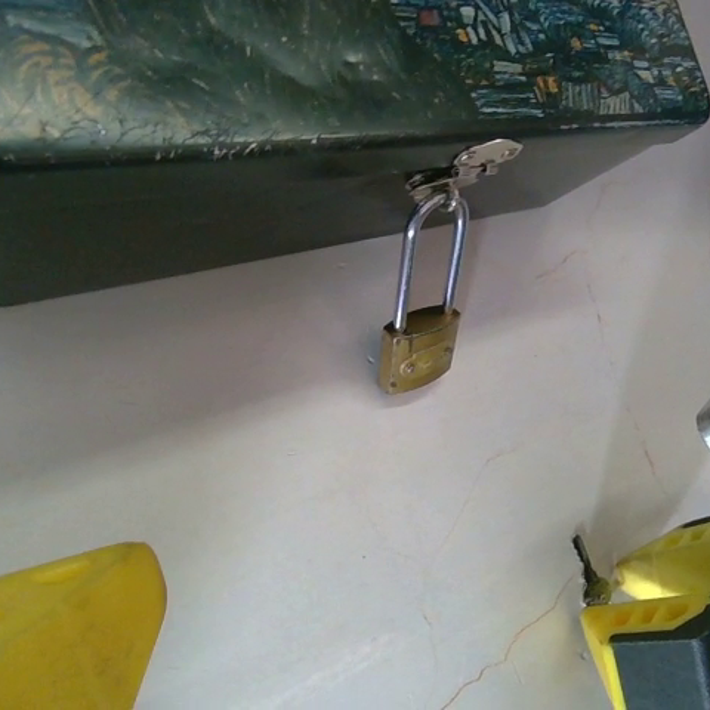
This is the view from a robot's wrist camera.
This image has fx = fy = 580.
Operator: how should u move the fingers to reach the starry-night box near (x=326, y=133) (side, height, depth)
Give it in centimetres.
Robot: Travel 2.6 centimeters to the left, 6.1 centimeters up and 5.7 centimeters forward.
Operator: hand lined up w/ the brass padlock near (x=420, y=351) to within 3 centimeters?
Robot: Yes
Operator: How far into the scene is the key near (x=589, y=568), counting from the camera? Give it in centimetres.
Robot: The key near (x=589, y=568) sits about 25.1 centimeters away.
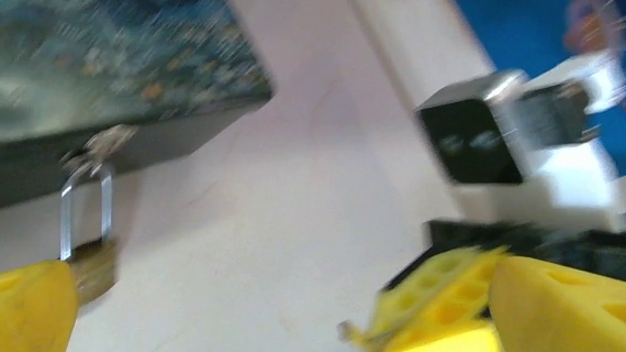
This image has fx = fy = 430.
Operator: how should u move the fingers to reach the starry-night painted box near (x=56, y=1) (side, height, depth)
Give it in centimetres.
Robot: Travel 9.5 centimeters to the left, 3.8 centimeters up and 11.6 centimeters forward.
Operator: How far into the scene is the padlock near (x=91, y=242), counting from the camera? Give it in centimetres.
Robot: The padlock near (x=91, y=242) sits about 20.9 centimeters away.
